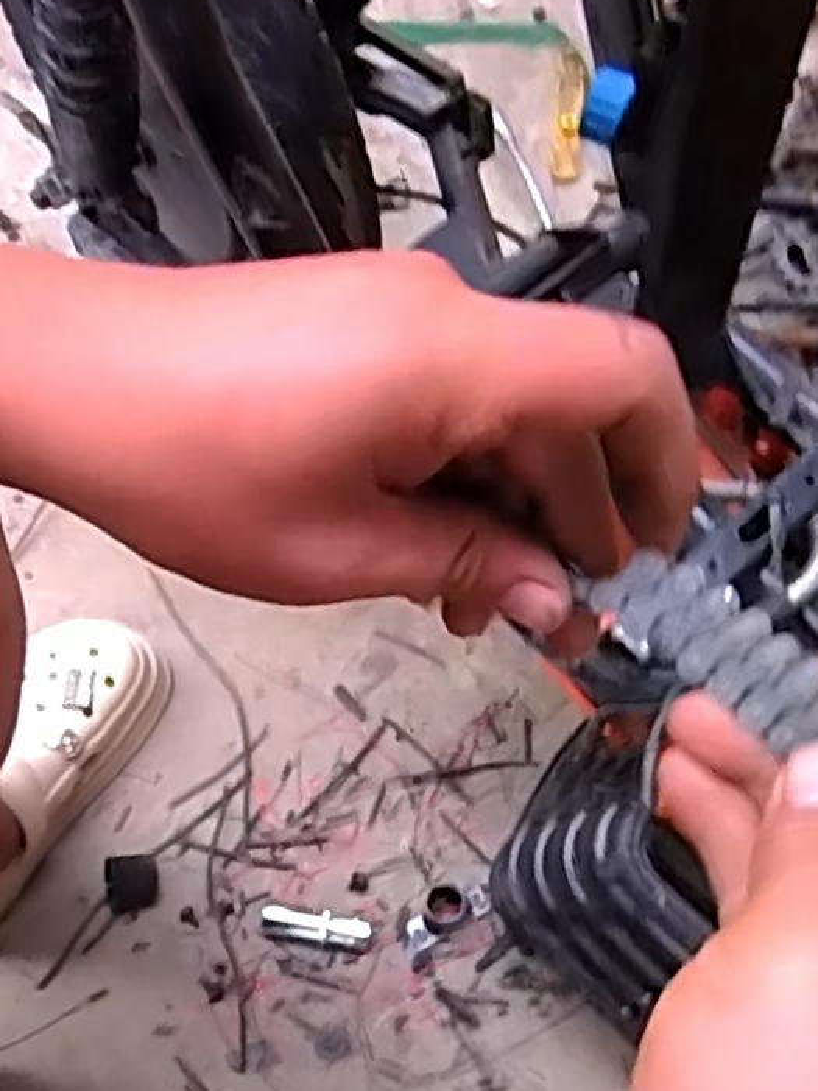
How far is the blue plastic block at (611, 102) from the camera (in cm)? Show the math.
Edge pixels: (621, 69), (592, 144)
Real size ~ 3.9 cm
Size in pixels = sqrt((621 - 592)**2 + (144 - 69)**2) = 80 px
Focal length ~ 1040 px
Depth = focal length * real size / size in pixels = 1040 * 3.9 / 80 = 50.7 cm
